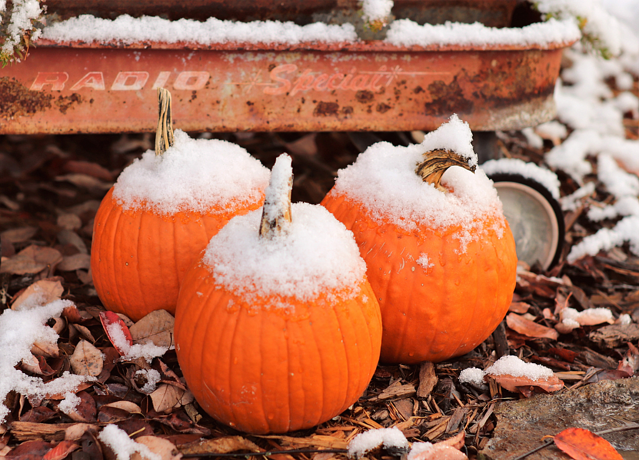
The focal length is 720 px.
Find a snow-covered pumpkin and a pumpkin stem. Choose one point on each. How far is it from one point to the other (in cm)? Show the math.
Snow-covered pumpkin: pixel (278, 318), depth ≈ 55.2 cm
Pumpkin stem: pixel (277, 200), depth ≈ 55.1 cm
Offset across the image ≈ 9.0 cm
Depth offset = 55.2 - 55.1 = 0.1 cm
Distance = sqrt(offset across the image^2 + depth offset^2) = sqrt(9.0^2 + 0.1^2) = 9.0 cm
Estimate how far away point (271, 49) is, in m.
0.742
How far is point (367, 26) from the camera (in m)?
0.749
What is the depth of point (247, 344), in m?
0.552
